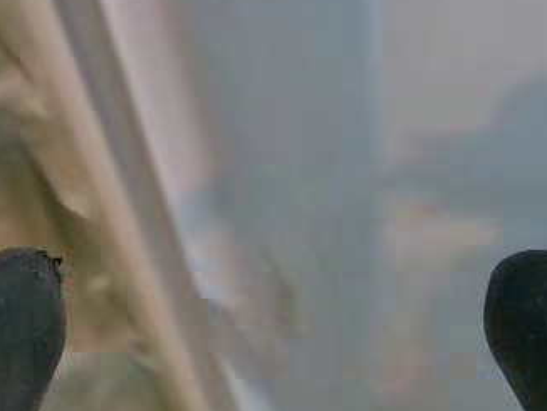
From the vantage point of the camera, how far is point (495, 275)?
0.101 metres

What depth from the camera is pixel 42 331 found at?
91mm

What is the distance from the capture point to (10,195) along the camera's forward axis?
1.696 ft

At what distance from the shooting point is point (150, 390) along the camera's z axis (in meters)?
0.471

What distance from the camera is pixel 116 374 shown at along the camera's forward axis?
1.459ft

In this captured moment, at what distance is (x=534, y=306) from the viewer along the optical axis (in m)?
0.090

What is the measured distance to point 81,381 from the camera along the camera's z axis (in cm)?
43.4
